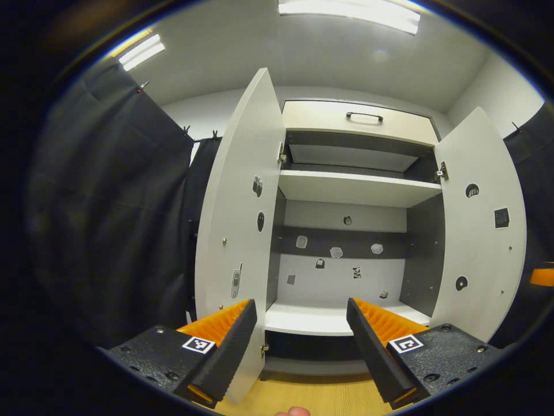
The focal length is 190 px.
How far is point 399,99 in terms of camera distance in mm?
1581

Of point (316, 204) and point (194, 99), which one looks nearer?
point (316, 204)

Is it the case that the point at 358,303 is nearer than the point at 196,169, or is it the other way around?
the point at 358,303

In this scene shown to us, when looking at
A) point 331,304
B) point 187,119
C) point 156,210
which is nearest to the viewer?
point 331,304

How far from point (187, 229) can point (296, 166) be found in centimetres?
70.8

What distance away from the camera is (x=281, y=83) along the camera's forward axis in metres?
1.867

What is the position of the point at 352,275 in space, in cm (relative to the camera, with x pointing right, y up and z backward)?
(28.7, -30.2, -62.9)

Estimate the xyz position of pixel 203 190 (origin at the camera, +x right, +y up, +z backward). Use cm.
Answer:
(-42.4, 11.4, -100.7)

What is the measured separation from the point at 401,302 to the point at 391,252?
246 millimetres

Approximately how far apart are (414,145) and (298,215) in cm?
51.3

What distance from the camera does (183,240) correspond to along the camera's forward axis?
94.1 centimetres

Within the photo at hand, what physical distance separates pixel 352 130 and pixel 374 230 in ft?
1.415

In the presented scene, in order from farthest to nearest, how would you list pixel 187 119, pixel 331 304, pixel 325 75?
1. pixel 187 119
2. pixel 325 75
3. pixel 331 304

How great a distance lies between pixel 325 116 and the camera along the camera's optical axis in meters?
0.484

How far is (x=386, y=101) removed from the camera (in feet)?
5.128

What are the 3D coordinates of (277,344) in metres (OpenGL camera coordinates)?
(-0.023, -0.589, -0.524)

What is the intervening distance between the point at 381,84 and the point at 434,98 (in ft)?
2.599

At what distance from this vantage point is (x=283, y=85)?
6.155 feet

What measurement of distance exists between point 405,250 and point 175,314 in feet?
4.140

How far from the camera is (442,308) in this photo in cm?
24.6

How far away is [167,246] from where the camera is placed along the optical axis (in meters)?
0.903

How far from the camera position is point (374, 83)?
1489 millimetres

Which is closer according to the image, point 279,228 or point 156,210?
point 279,228
